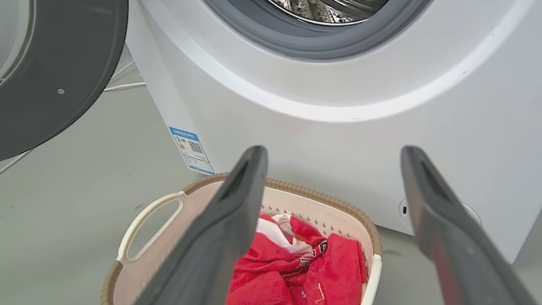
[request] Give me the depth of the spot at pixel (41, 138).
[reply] 50.6 cm
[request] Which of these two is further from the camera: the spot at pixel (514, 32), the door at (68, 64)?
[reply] the door at (68, 64)
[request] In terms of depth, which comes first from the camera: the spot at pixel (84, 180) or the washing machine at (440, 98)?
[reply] the washing machine at (440, 98)
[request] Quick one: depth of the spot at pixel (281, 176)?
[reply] 58.6 cm
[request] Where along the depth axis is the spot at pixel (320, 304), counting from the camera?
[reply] 41.9 cm
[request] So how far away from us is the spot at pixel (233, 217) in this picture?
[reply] 8.7 cm
